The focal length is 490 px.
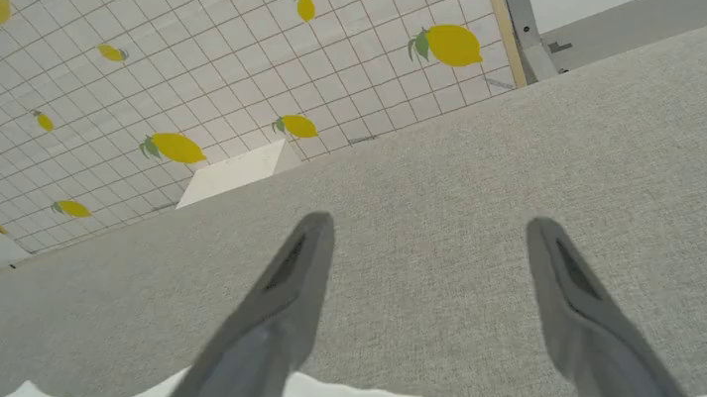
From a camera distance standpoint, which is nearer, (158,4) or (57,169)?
(158,4)

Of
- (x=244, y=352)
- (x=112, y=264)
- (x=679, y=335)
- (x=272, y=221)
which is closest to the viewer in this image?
(x=244, y=352)

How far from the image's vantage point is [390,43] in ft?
2.68

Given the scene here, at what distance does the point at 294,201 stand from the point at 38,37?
2.508 ft

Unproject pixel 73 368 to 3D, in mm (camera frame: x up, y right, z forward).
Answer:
(-110, -180, 341)

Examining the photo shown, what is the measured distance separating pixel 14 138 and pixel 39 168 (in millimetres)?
80

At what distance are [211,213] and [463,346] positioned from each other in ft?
0.88

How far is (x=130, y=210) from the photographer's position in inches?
45.40

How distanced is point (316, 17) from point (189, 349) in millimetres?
637

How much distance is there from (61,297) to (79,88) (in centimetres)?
65.1

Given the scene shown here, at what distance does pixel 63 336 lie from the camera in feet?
1.24

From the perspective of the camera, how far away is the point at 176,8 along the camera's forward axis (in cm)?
82.3

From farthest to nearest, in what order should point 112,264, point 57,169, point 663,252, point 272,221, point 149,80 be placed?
point 57,169, point 149,80, point 112,264, point 272,221, point 663,252

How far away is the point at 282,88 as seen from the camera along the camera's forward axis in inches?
35.53

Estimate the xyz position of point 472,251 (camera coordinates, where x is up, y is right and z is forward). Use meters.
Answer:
(-0.028, 0.063, 0.253)

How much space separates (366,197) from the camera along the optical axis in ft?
1.10

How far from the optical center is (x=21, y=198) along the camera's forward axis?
1.16 metres

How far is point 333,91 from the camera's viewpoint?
896 millimetres

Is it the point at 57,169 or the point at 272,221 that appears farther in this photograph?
the point at 57,169

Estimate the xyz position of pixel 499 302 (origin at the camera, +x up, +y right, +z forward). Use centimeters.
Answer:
(-4.8, 6.8, 22.4)

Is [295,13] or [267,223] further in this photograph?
[295,13]

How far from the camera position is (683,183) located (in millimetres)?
225

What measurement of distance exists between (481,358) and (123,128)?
960mm
